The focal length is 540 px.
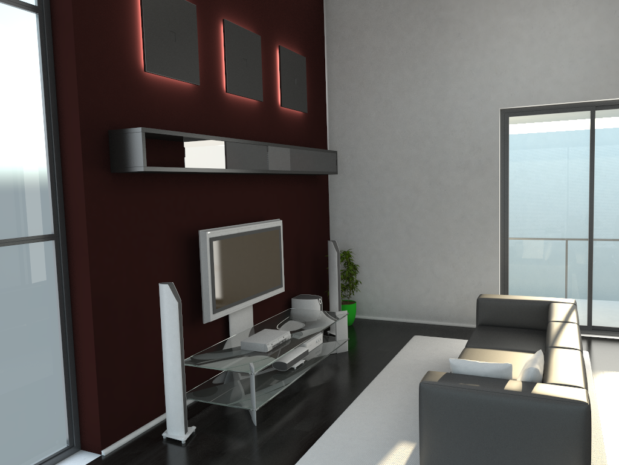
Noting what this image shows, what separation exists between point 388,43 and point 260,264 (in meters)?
3.51

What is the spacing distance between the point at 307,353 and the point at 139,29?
3.27 metres

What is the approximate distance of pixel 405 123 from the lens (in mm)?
6925

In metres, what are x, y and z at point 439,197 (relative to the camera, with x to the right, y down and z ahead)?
(1.66, -0.45, 6.83)

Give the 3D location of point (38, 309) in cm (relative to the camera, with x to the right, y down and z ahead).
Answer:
(-180, 51, 356)

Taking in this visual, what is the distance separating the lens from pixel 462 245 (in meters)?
6.76

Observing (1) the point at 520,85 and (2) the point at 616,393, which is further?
(1) the point at 520,85

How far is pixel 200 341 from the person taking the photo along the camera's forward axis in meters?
4.82

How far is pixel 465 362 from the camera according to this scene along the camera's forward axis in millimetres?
3324

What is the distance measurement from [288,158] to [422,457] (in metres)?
3.38

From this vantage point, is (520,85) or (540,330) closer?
(540,330)

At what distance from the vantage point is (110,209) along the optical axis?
12.6ft

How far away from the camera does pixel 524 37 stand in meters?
6.25

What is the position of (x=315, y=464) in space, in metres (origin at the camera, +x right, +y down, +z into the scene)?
(0.04, 1.53, 3.56)

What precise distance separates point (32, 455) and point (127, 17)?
10.2ft

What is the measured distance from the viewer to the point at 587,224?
624 cm

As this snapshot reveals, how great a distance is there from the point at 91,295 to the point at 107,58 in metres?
1.67

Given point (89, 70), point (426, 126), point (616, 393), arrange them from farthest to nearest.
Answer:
point (426, 126)
point (616, 393)
point (89, 70)

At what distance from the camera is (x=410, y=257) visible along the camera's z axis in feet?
23.2

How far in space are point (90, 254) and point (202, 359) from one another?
1350 millimetres

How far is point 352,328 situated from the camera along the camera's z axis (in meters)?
6.91

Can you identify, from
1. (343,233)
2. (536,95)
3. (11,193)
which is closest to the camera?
(11,193)

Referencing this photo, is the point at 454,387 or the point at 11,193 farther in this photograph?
the point at 11,193
